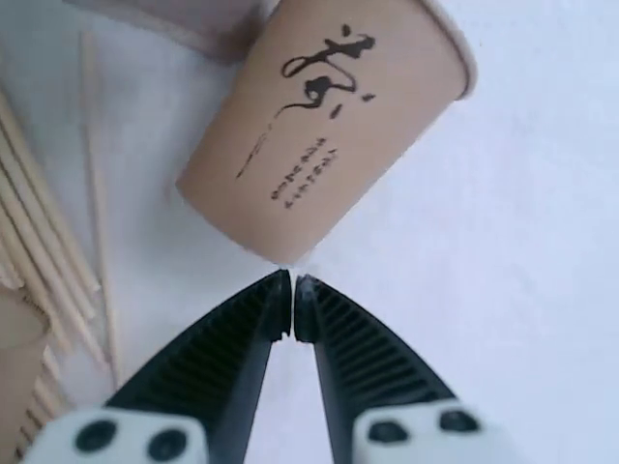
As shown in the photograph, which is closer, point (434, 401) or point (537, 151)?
point (434, 401)

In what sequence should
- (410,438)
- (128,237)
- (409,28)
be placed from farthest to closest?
(128,237) > (409,28) > (410,438)

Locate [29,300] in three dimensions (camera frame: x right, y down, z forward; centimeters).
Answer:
(-11.1, 3.0, 17.8)

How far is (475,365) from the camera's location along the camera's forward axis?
0.650 ft

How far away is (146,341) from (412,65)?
148 millimetres

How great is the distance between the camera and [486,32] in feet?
0.64

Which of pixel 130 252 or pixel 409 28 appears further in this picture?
pixel 130 252

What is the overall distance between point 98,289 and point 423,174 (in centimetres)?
14.6

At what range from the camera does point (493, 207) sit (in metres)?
0.20

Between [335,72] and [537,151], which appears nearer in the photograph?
[335,72]

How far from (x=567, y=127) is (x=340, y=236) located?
0.11 meters

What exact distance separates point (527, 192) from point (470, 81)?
8.3cm

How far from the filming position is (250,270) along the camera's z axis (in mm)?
188

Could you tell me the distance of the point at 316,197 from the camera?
0.14 m

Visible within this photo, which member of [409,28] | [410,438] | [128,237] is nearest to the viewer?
[410,438]

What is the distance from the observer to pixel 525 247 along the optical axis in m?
0.20

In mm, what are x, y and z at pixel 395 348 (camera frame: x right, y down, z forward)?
(21, 28, 99)

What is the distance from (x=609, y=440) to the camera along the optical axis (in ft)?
0.67

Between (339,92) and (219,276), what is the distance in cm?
9.8

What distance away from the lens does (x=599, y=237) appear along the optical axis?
7.95 inches

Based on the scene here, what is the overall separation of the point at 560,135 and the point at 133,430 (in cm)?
20.5

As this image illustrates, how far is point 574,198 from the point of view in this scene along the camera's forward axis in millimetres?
200

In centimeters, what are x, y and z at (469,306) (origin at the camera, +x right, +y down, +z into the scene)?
(7.4, 3.6, 19.7)
